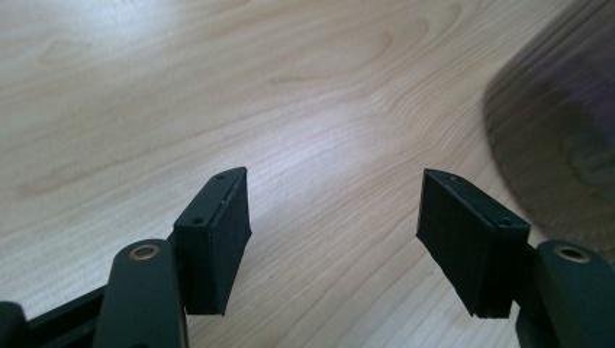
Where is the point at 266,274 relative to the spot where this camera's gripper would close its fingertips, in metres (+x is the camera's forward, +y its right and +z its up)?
(0.014, -0.026, -0.033)

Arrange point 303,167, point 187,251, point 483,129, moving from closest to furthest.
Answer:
point 187,251
point 303,167
point 483,129

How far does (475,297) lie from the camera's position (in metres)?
0.07

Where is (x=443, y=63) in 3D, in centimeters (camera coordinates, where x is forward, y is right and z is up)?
(21.7, 9.4, 7.7)

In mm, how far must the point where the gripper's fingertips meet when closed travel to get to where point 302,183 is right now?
37

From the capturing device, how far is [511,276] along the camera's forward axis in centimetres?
6.9

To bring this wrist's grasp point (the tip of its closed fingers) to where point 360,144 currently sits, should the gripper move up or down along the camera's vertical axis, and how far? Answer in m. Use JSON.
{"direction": "up", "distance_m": 0.023}

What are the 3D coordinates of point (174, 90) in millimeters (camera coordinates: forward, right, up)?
(150, -63, 40)

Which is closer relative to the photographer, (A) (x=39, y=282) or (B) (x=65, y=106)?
(A) (x=39, y=282)

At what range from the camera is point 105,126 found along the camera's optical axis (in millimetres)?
134

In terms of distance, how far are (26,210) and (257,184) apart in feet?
0.28

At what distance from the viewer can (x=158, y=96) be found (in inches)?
5.76

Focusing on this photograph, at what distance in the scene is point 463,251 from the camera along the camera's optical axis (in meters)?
0.08

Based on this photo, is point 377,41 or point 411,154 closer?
point 411,154

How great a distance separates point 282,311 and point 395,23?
200mm

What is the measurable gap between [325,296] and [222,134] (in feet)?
0.28

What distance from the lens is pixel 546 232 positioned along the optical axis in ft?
0.58

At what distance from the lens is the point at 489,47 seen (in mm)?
242

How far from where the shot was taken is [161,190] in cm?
13.0

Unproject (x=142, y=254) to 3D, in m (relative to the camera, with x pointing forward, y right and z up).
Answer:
(0.068, -0.036, -0.017)

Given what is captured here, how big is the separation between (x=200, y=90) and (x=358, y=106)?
0.09 metres

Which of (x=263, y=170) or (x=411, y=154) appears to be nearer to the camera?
(x=263, y=170)

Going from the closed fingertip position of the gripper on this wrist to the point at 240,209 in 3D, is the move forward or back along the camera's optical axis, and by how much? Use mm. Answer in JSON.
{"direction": "back", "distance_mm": 20}

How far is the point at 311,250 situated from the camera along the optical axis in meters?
0.14

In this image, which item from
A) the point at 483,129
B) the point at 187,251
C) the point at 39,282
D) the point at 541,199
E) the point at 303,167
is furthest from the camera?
the point at 483,129

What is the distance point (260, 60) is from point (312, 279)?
11.7cm

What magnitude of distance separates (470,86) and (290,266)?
176 millimetres
